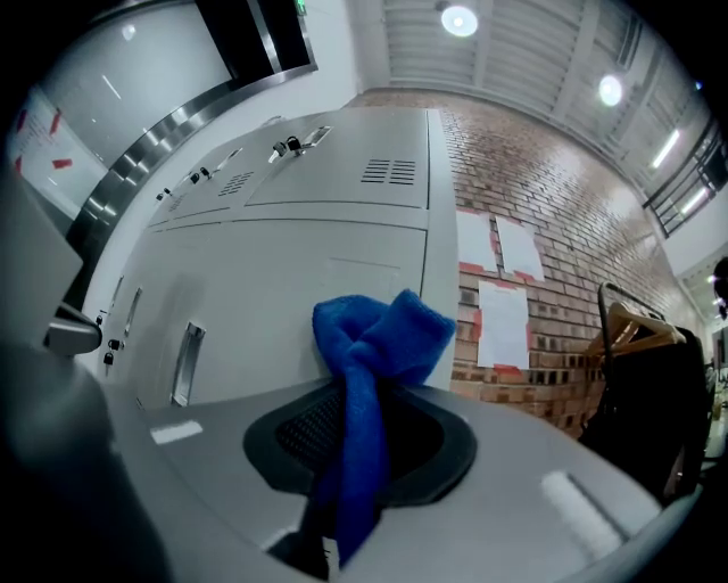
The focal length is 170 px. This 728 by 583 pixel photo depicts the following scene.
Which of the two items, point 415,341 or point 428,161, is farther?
point 428,161

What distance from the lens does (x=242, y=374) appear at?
0.408 feet

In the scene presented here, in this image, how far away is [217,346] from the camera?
0.136m

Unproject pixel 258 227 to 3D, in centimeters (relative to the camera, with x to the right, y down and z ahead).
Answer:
(-13.4, -8.1, 19.0)

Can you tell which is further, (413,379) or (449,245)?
(449,245)

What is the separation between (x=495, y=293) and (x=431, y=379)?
2.057 ft

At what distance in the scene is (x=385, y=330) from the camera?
0.316 ft

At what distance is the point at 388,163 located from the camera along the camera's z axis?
211 mm

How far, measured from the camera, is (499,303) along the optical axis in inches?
21.11

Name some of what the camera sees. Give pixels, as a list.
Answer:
- ribbed white ceiling (512, 51)

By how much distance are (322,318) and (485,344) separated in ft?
1.943

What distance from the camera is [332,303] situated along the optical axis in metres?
0.124

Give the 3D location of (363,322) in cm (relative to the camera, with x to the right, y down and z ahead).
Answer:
(-0.1, 2.1, 11.5)

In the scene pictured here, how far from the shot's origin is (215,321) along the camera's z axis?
147 mm

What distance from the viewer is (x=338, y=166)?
22.1 centimetres

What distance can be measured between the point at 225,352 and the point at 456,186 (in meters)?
1.112

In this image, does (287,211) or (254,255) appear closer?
(254,255)

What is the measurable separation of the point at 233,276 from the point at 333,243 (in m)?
0.121
